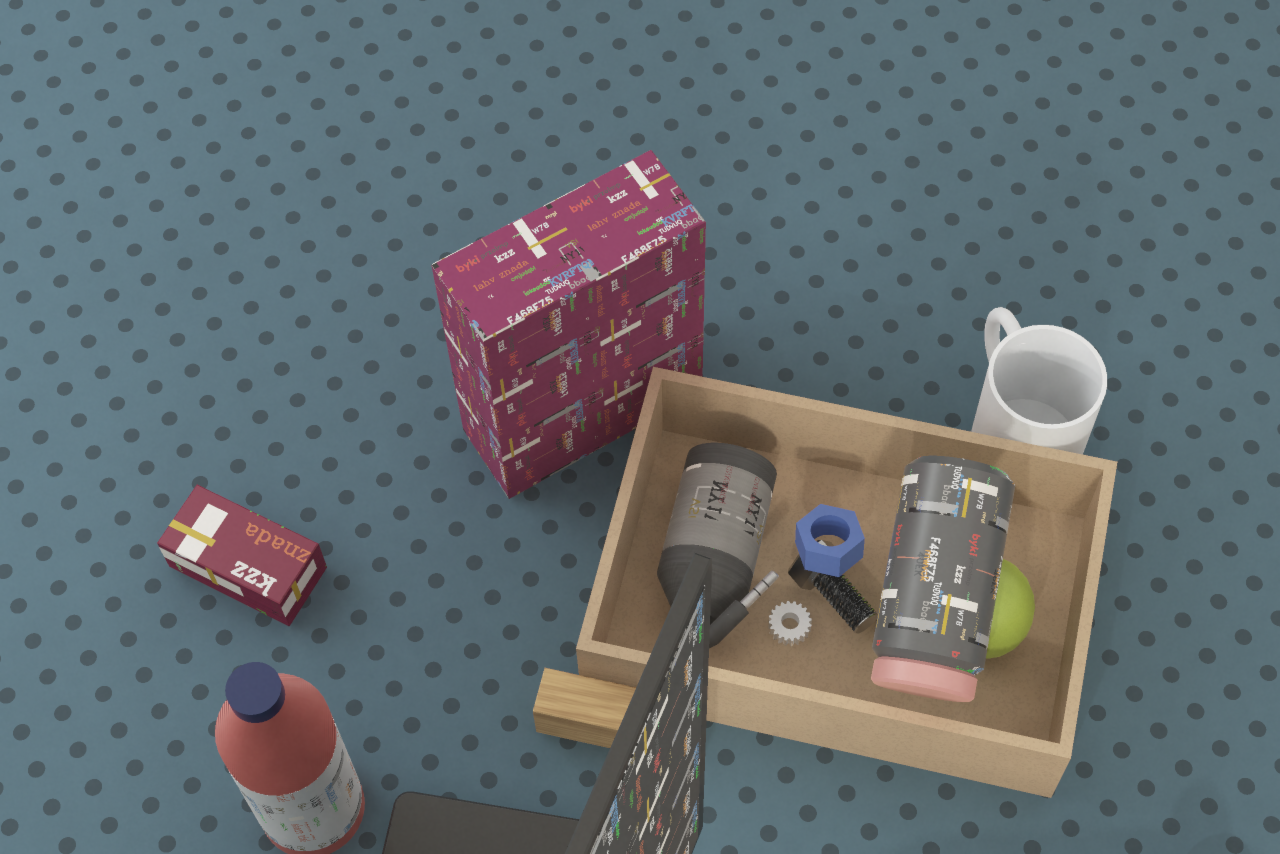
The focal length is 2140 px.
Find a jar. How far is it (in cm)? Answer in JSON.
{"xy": [942, 577], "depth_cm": 125.2}
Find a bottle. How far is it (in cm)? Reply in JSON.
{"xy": [289, 760], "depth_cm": 117.7}
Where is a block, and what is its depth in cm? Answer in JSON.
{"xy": [580, 707], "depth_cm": 131.4}
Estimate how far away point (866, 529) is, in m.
1.406
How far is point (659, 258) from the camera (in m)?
1.274
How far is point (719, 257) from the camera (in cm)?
150.8
